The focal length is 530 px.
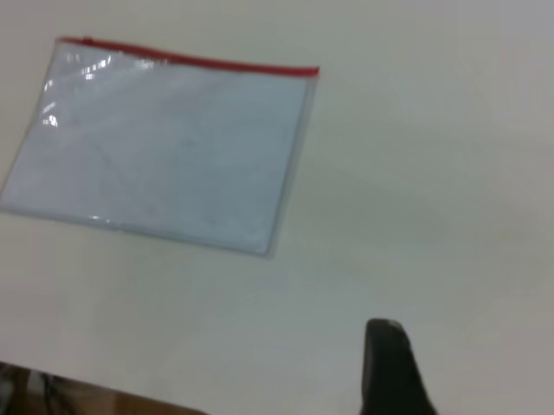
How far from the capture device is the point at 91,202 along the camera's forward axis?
1.813ft

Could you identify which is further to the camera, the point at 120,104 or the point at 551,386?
the point at 120,104

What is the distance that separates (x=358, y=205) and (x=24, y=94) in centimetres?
41.5

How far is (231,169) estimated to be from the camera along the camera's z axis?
1.810ft

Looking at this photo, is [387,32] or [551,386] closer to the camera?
[551,386]

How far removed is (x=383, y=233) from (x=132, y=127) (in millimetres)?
298

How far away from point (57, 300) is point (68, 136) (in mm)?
184

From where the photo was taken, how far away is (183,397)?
473mm

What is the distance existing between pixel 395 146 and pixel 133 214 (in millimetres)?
278

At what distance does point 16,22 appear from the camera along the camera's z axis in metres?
0.688

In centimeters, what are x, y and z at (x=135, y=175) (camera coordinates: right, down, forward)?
(-15.0, -3.4, 56.1)

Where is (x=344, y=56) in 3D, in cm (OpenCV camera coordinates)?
(7.7, -17.2, 60.6)

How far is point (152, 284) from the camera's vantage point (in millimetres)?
523

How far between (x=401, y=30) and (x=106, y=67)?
1.132ft

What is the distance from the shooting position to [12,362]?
50.3 cm

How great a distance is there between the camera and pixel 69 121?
0.600m

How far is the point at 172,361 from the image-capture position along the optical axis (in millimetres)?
488

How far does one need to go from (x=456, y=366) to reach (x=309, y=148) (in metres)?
0.253

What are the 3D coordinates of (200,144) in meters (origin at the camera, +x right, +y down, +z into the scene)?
(-0.082, -0.068, 0.569)

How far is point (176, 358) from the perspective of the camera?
489 mm
